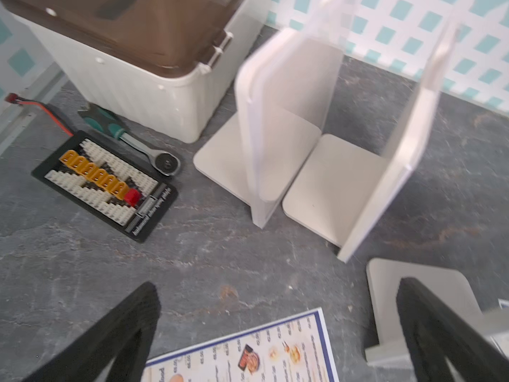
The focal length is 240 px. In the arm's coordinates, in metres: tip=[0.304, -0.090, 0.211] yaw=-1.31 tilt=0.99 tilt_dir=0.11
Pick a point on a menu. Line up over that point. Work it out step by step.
Menu: at (282, 351)
Going straight down, the gripper lands at: (234, 300)
Offset right in the picture ≈ 0.055 m
Offset up in the picture ≈ -0.045 m
Picture right, in the arm's axes = (cos(yaw), sin(yaw)) = (cos(-1.31), sin(-1.31)) = (0.258, -0.966)
Picture up, in the arm's axes = (-sin(yaw), cos(yaw)) = (0.966, 0.258)
Move = offset right × picture right + offset up × picture up = 0.055 × (0.258, -0.966) + (-0.045) × (0.966, 0.258) = (-0.029, -0.065) m
Goal = tip + move = (0.304, -0.090) + (-0.029, -0.065) = (0.275, -0.155) m
Length of the move = √((-0.029)² + (-0.065)²) = 0.071 m
Lined up before the move (within 0.02 m)? 0.071 ≥ 0.02, so no
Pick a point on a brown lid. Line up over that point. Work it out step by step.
Brown lid: at (148, 6)
Going straight down, the gripper lands at: (234, 300)
Offset right in the picture ≈ -0.084 m
Offset up in the picture ≈ 0.158 m
Picture right, in the arm's axes = (cos(yaw), sin(yaw)) = (cos(-1.31), sin(-1.31)) = (0.258, -0.966)
Picture up, in the arm's axes = (-sin(yaw), cos(yaw)) = (0.966, 0.258)
Move = offset right × picture right + offset up × picture up = -0.084 × (0.258, -0.966) + 0.158 × (0.966, 0.258) = (0.131, 0.122) m
Goal = tip + move = (0.304, -0.090) + (0.131, 0.122) = (0.435, 0.032) m
Length of the move = √(0.131² + 0.122²) = 0.179 m
Lined up before the move (within 0.02 m)? 0.179 ≥ 0.02, so no
